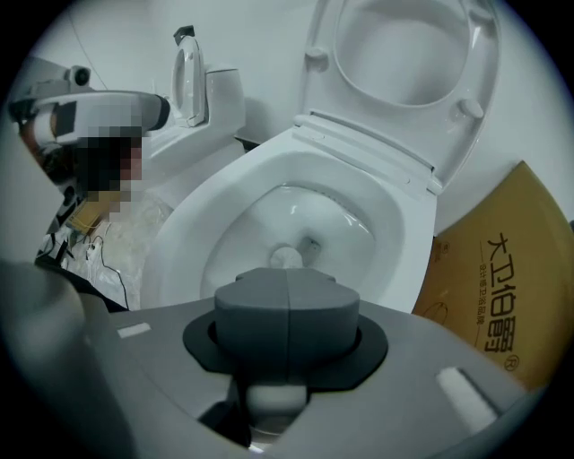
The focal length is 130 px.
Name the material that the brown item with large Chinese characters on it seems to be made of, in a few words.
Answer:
Brown cardboard
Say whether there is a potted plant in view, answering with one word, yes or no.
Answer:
No
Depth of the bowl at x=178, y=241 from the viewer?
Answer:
The depth is 15.7 cm.
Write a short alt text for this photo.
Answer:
A gripper's wide-angle camera looks down at an open white toilet, with another toilet and a person wearing a headset in the background.
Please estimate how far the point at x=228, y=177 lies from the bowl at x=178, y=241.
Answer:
~12.6 cm
